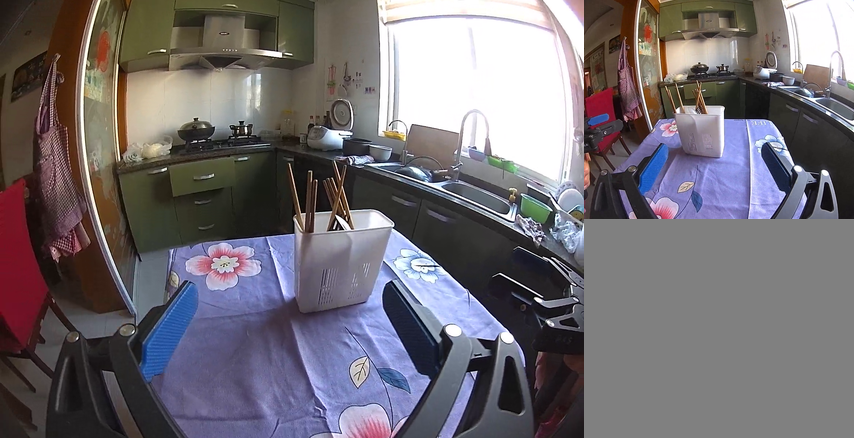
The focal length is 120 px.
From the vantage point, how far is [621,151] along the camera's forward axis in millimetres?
1220

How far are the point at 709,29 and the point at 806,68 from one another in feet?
4.881

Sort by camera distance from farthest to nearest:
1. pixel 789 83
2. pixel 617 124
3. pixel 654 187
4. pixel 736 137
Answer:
1. pixel 789 83
2. pixel 736 137
3. pixel 654 187
4. pixel 617 124

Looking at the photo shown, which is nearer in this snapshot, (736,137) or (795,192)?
(795,192)

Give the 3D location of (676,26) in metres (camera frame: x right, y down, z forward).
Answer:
(-0.686, -1.405, 1.463)

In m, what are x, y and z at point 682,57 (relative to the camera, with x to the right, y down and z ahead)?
(-0.701, -1.028, 2.014)

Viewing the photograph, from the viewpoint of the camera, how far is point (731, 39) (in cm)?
205.3

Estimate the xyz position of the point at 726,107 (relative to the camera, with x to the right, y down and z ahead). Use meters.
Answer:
(0.132, -0.025, 1.940)

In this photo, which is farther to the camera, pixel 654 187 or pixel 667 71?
pixel 667 71

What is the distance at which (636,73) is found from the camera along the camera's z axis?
0.965m

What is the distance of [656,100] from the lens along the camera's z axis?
153.4cm

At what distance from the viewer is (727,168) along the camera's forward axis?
305mm

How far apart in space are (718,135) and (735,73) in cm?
211.0

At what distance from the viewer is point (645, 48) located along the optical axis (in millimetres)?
1122

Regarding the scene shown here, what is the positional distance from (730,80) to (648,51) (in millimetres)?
1315

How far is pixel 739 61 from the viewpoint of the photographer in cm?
224.5

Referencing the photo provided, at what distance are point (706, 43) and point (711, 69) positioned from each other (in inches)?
20.92

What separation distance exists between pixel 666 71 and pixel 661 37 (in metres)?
0.703

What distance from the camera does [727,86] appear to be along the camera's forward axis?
1.793 m

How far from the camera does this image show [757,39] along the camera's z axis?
1.795 m

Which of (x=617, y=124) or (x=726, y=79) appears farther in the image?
(x=726, y=79)

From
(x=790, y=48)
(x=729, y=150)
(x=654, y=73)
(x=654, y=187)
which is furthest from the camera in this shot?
(x=654, y=73)

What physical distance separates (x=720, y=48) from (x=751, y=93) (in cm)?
130.3
